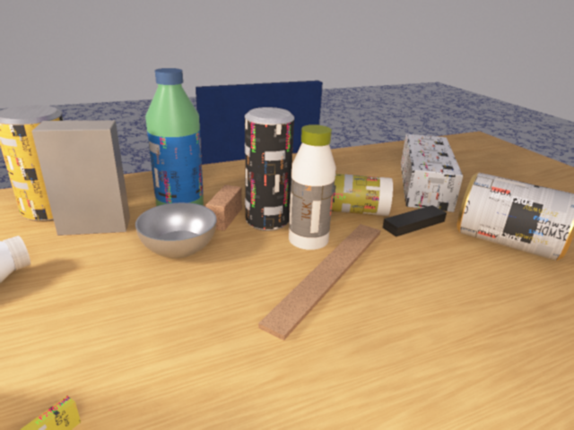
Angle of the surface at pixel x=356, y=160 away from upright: 90 degrees
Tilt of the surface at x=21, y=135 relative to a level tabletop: 90 degrees
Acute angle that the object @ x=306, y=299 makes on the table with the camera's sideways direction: 58 degrees
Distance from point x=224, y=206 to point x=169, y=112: 120 millimetres
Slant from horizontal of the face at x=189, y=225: 50 degrees
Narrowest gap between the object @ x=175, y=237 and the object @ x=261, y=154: 44 millimetres
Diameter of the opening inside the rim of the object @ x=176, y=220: 80 millimetres
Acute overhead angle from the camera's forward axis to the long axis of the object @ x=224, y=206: 13 degrees
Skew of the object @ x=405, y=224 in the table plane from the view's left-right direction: 31 degrees
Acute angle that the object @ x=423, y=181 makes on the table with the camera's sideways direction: 79 degrees
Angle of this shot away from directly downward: 62 degrees
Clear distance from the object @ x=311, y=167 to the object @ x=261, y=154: 11 millimetres
